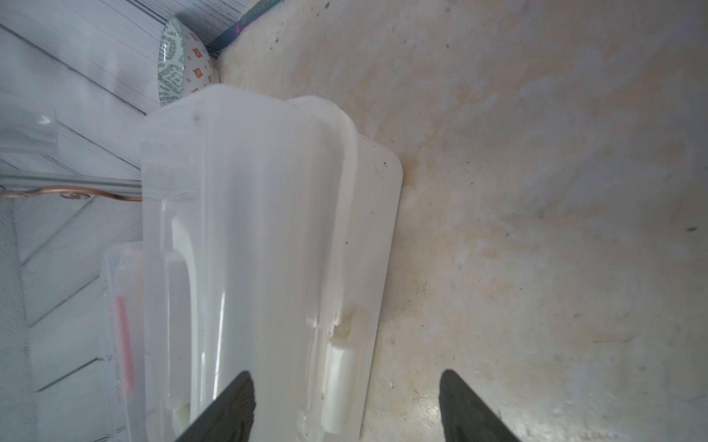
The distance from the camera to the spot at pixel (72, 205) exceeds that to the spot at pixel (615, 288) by 0.48 m.
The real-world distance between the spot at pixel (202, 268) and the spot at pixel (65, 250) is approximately 0.79 m.
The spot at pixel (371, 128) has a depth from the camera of 0.20 m.
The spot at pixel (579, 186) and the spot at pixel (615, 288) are 0.05 m apart.
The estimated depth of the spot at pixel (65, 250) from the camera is 0.60 m.
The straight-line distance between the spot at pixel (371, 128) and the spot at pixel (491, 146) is 0.09 m.
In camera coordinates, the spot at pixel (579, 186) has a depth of 0.12 m.
